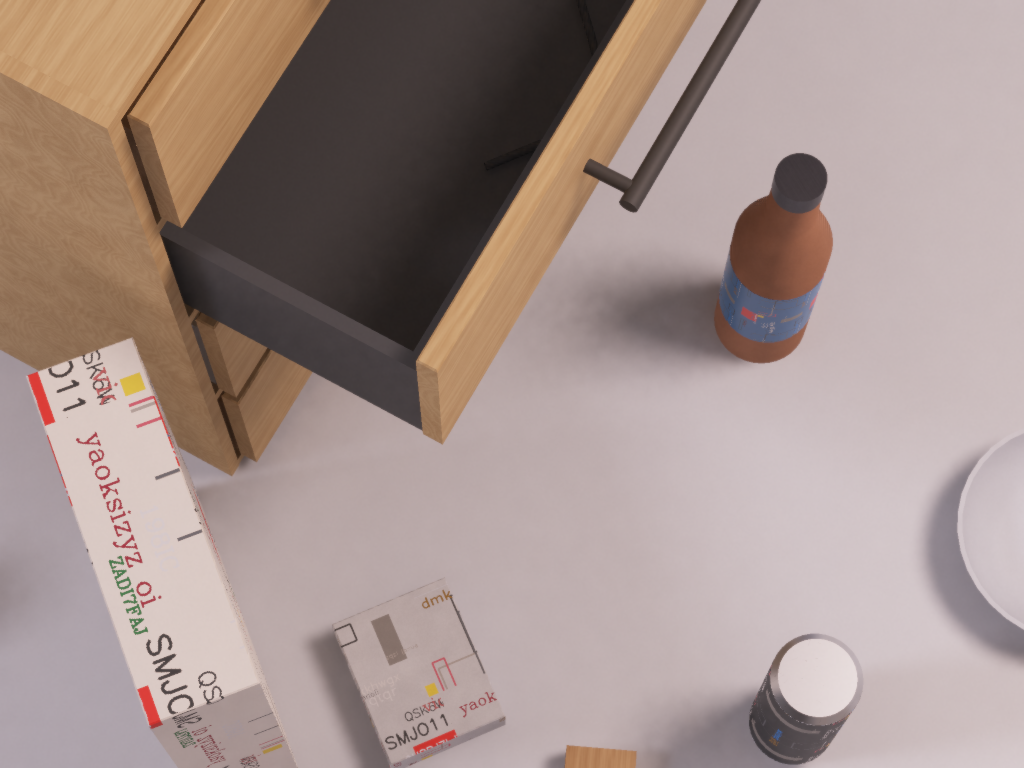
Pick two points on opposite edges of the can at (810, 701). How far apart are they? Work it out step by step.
True size: about 5.1 cm
Opposite edges: (764, 679), (845, 719)
Apparent size = sqrt((845 - 764)^2 + (719 - 679)^2) = 90 px
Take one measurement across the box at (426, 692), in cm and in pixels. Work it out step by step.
True size: about 9.8 cm
Opposite edges: (387, 601), (450, 747)
Apparent size = sqrt((450 - 387)^2 + (747 - 601)^2) = 159 px
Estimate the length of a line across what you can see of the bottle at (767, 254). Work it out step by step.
True size: about 5.8 cm
Opposite edges: (730, 245), (825, 269)
Apparent size = sqrt((825 - 730)^2 + (269 - 245)^2) = 98 px
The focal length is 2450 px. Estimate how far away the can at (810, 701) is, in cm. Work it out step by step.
Depth = focal length * true size / apparent size = 2450 * 5.1 / 90 = 138.8 cm
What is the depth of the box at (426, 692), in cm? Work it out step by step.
Depth = focal length * true size / apparent size = 2450 * 9.8 / 159 = 151.0 cm
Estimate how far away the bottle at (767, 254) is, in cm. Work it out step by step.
Depth = focal length * true size / apparent size = 2450 * 5.8 / 98 = 145.0 cm
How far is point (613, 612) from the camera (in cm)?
153.6
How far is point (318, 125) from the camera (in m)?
1.347
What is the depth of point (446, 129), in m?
1.347
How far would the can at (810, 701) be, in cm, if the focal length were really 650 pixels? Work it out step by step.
Depth = focal length * true size / apparent size = 650 * 5.1 / 90 = 36.8 cm
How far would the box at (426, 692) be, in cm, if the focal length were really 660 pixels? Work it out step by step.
Depth = focal length * true size / apparent size = 660 * 9.8 / 159 = 40.7 cm
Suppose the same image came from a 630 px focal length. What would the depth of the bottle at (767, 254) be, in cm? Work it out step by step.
Depth = focal length * true size / apparent size = 630 * 5.8 / 98 = 37.3 cm
